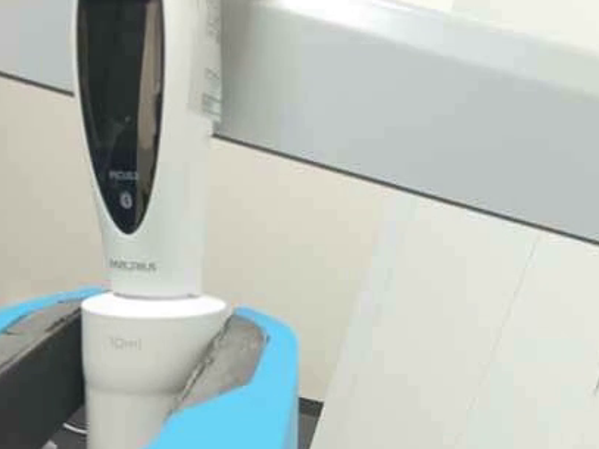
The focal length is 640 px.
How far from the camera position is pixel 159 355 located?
119mm

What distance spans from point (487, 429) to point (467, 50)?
8.77 inches

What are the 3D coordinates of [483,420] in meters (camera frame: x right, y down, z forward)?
(0.099, 0.105, 0.332)

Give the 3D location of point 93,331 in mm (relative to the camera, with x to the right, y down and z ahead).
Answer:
(-37, 20, 120)

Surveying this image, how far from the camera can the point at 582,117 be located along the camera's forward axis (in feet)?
0.569

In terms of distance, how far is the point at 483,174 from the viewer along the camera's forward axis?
0.587ft

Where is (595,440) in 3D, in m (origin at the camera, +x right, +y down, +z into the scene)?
(0.089, 0.065, 0.183)

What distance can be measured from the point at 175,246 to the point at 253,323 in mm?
21

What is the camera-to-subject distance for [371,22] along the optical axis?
184mm

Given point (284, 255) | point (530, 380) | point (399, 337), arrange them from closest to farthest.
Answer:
1. point (530, 380)
2. point (399, 337)
3. point (284, 255)

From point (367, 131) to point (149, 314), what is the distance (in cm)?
9.1

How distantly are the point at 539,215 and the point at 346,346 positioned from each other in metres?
0.334

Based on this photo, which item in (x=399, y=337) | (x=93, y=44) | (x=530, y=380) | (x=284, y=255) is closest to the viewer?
(x=93, y=44)

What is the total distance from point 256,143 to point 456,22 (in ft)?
0.217

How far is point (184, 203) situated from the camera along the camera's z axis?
125 mm

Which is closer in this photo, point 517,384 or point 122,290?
point 122,290

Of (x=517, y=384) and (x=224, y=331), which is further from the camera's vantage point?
(x=517, y=384)

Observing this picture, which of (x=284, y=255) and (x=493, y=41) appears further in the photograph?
(x=284, y=255)

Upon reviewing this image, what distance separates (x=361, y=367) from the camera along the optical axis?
0.467 meters

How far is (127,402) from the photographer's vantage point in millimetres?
121

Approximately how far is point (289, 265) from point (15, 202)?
463 mm

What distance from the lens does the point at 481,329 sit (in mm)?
348

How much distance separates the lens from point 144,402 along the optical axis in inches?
4.76
